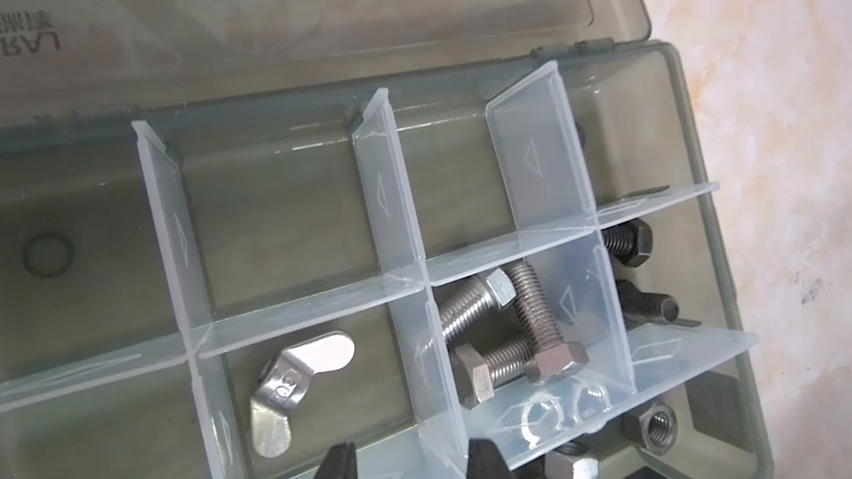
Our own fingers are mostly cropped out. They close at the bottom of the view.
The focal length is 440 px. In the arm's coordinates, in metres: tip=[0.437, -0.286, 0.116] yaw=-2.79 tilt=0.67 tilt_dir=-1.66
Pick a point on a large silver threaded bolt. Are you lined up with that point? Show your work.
Large silver threaded bolt: at (560, 358)
Going straight down, the gripper lands at: (332, 383)
Error right in the picture ≈ 0.088 m
Error up in the picture ≈ 0.010 m
Picture right, in the arm's axes = (cos(yaw), sin(yaw)) = (cos(-2.79), sin(-2.79)) = (-0.939, -0.344)
Picture up, in the arm's axes = (-sin(yaw), cos(yaw)) = (0.344, -0.939)
Move = error right × picture right + error up × picture up = 0.088 × (-0.939, -0.344) + 0.010 × (0.344, -0.939) = (-0.079, -0.040) m
Target = tip + move = (0.437, -0.286) + (-0.079, -0.040) = (0.358, -0.326) m
Distance to move = √((-0.079)² + (-0.040)²) = 0.089 m
Lined up (within 0.02 m)? 0.089 ≥ 0.02, so no
